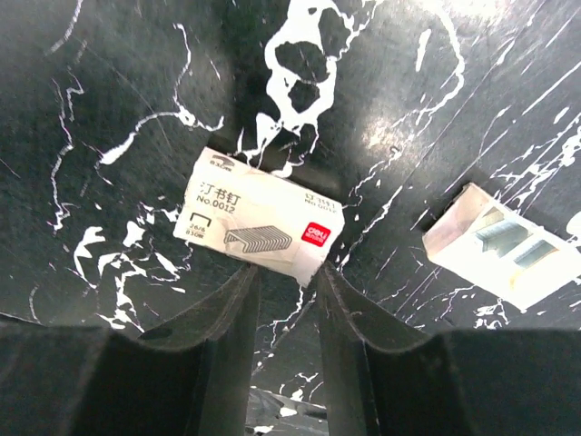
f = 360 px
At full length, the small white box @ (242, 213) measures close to 2.2 inches.
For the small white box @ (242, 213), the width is 1.3 inches.
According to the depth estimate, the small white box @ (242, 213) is 4.8 inches from the camera.
